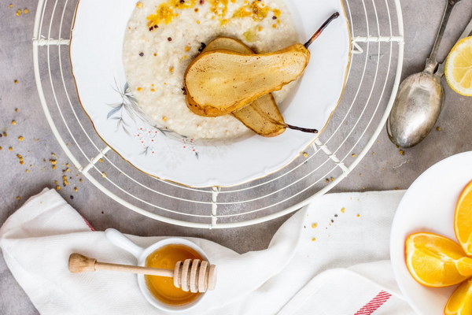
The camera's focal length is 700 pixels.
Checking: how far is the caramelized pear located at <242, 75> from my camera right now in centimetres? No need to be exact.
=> 56
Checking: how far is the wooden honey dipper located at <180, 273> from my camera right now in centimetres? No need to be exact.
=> 59
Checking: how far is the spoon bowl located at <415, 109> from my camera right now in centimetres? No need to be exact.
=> 62
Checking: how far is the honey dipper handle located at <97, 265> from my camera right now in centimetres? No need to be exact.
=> 61
